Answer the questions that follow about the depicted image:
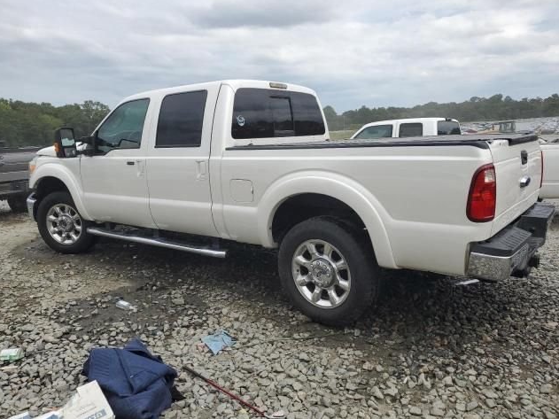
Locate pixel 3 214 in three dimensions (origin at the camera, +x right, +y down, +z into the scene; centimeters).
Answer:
(-577, 11, 946)

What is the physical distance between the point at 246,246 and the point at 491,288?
266 cm

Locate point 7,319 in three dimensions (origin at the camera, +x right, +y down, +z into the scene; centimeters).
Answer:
(-240, 97, 400)

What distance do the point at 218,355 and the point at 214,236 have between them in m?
1.31

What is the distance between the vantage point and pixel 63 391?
2893 mm

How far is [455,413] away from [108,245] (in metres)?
4.98

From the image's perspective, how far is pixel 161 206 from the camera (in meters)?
4.59

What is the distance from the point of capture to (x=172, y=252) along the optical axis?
582 cm

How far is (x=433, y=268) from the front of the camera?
3096 millimetres

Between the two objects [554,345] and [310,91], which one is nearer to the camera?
[554,345]

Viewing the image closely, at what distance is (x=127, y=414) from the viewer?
8.08ft

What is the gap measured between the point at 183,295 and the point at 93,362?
64.7 inches

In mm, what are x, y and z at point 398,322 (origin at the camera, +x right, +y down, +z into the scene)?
(977, 926, 3742)

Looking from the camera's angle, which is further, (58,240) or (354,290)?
(58,240)

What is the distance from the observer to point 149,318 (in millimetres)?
3970

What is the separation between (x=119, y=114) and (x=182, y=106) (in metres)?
1.05

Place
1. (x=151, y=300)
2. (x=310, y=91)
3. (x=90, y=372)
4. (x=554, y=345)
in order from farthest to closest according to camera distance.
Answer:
(x=310, y=91) → (x=151, y=300) → (x=554, y=345) → (x=90, y=372)

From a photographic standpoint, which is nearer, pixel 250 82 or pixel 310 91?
pixel 250 82

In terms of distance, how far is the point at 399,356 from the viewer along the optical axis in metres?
3.23

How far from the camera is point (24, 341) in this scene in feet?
11.7

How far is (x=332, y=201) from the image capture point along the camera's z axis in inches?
145

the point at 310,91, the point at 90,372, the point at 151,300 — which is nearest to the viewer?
the point at 90,372

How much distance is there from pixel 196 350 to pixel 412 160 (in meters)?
2.08
